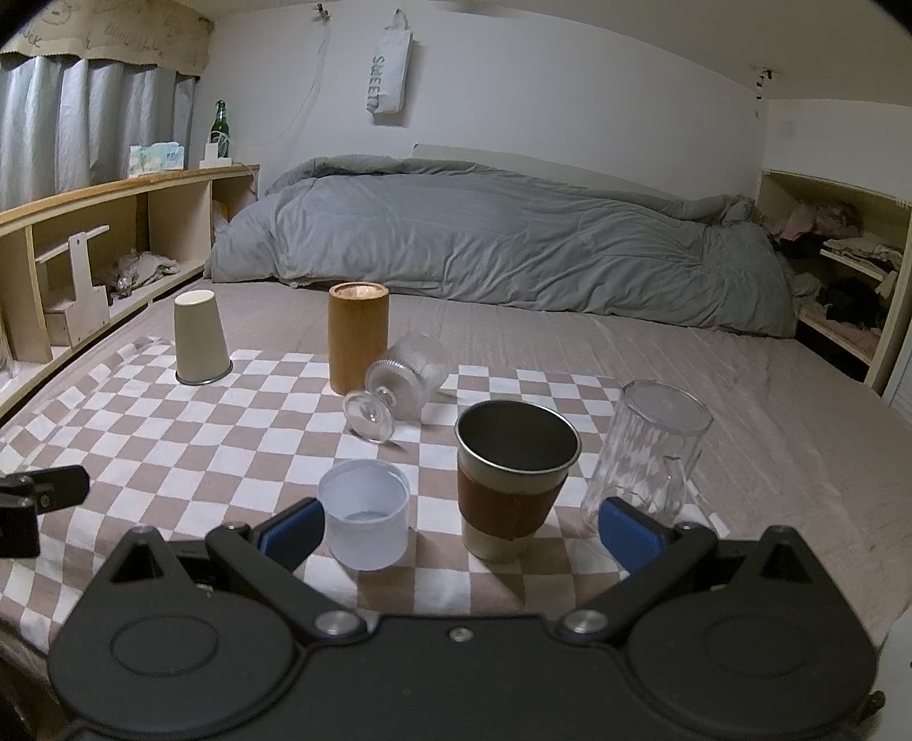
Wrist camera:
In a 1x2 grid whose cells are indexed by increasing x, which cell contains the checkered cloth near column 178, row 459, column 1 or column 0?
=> column 0
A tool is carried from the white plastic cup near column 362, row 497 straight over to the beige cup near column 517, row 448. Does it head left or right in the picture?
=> right
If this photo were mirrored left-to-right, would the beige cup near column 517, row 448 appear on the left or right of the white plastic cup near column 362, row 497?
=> left
